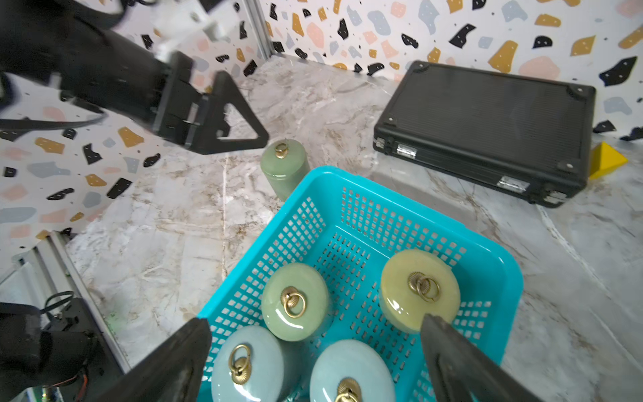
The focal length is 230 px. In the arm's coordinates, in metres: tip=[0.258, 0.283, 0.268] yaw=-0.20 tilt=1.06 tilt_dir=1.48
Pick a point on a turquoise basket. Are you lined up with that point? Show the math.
Turquoise basket: pixel (347, 180)
Spot straight below the gripper: (349, 348)
Offset right in the picture ≈ 0.013 m
Offset up in the picture ≈ 0.182 m
Picture right, in the arm's axes = (cos(yaw), sin(yaw)) = (cos(-0.20), sin(-0.20)) = (0.980, -0.199)
Picture up, in the arm's axes = (-sin(yaw), cos(yaw)) = (0.199, 0.980)
Move = offset right × picture right + offset up × picture up = 0.013 × (0.980, -0.199) + 0.182 × (0.199, 0.980) = (0.049, 0.176) m
Target = tip + move = (0.258, 0.283) + (0.049, 0.176) = (0.307, 0.459) m
Distance to move = √(0.049² + 0.176²) = 0.183 m
Lined up (within 0.02 m)? 0.183 ≥ 0.02, so no
